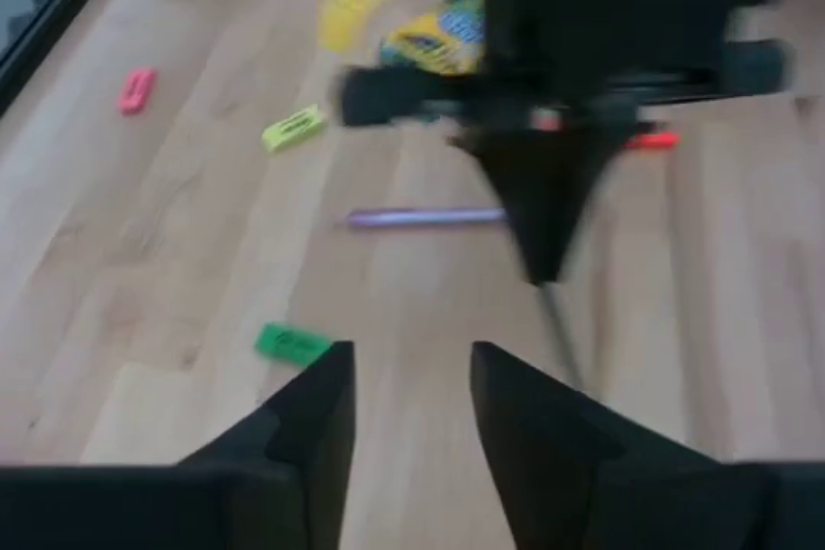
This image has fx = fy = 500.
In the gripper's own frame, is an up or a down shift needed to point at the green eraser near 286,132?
In the end effector's frame, the vertical direction toward the green eraser near 286,132 is up.
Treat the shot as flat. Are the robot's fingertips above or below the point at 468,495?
In the shot, the robot's fingertips are above the point at 468,495.
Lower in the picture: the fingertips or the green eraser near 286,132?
In the picture, the fingertips appear lower than the green eraser near 286,132.
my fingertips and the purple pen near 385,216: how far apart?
The fingertips are 23.6 cm from the purple pen near 385,216.
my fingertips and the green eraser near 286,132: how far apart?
The fingertips are 31.2 cm from the green eraser near 286,132.
